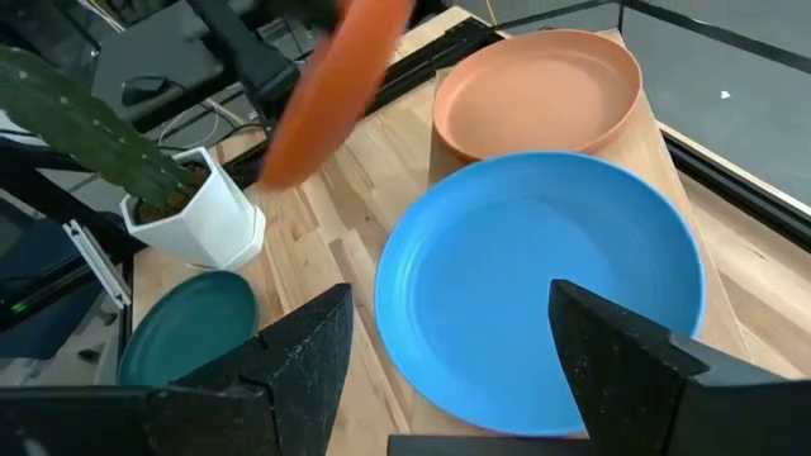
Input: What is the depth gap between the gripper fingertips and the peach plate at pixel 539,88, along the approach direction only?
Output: 13.3in more.
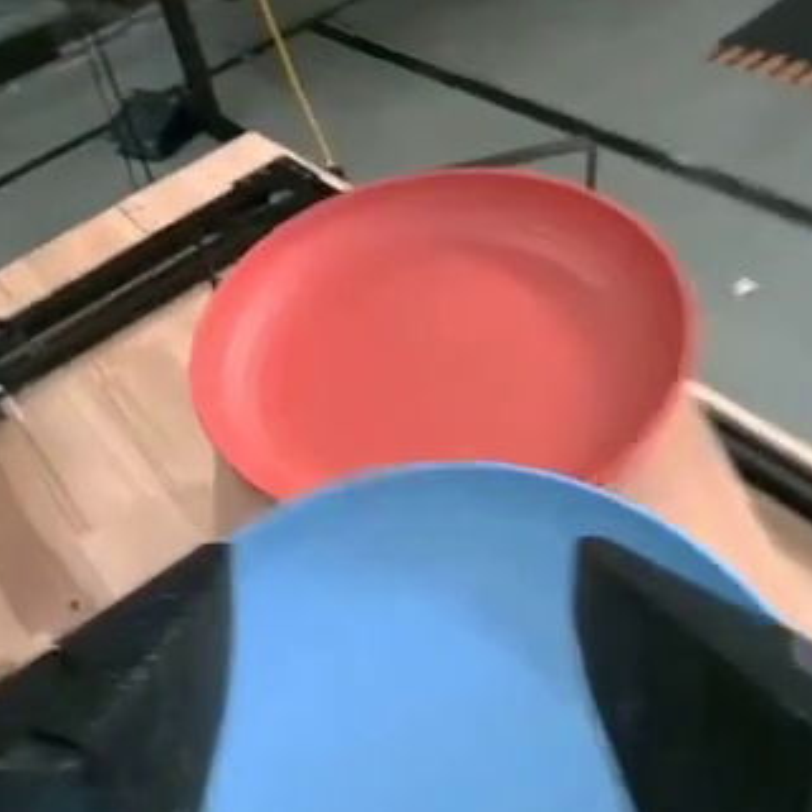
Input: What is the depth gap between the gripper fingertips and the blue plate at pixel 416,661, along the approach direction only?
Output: 4.4in more.
